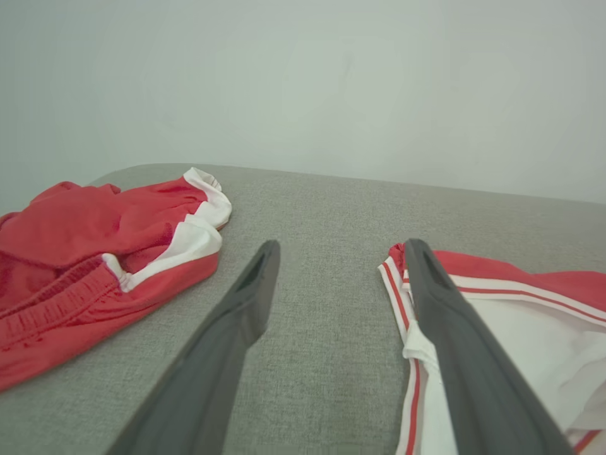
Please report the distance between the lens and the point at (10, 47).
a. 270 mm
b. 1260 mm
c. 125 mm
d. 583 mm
d.
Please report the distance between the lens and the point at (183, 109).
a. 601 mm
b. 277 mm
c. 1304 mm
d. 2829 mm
a.
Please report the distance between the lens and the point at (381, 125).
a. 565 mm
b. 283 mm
a.
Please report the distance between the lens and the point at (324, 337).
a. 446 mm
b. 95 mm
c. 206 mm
c.
